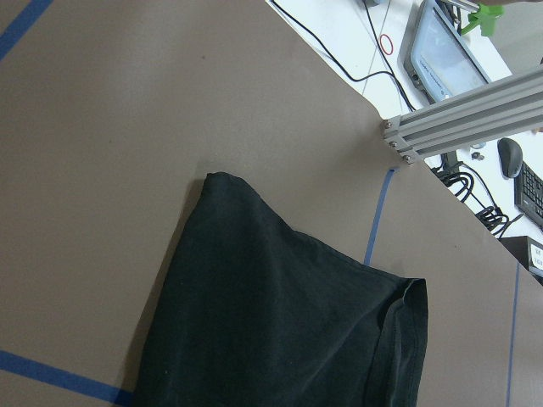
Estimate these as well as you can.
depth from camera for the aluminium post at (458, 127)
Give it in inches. 18.0 inches
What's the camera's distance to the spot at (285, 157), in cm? 41.2 centimeters
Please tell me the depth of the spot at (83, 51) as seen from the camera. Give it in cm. 29.9 centimeters
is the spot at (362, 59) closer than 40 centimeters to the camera no
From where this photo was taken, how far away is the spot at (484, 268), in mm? 653 millimeters
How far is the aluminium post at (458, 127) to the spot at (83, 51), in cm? 39.4 centimeters
